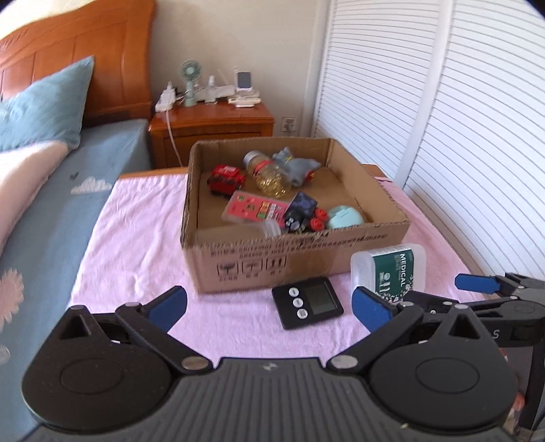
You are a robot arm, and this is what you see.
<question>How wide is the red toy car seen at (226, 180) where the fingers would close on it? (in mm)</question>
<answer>55</answer>
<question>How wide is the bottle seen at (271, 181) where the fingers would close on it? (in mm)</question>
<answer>40</answer>
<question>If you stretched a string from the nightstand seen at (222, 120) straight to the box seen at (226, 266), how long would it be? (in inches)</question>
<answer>30.5</answer>
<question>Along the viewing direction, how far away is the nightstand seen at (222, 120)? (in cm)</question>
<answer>86.8</answer>
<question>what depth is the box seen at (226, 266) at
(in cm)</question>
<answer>24.0</answer>
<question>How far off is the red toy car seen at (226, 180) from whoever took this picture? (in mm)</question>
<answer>367</answer>
